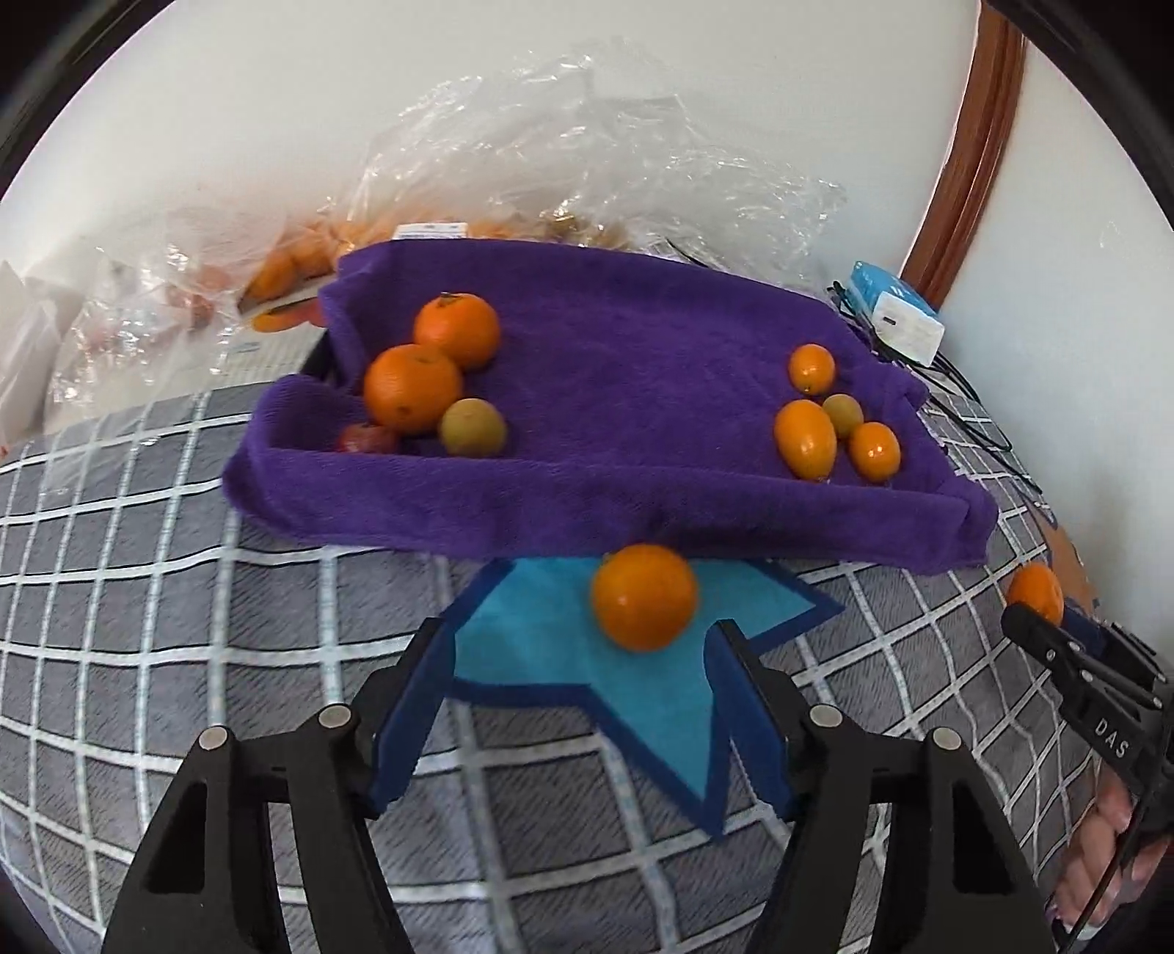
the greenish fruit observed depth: 163 millimetres
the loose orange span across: 33 millimetres
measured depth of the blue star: 139 millimetres
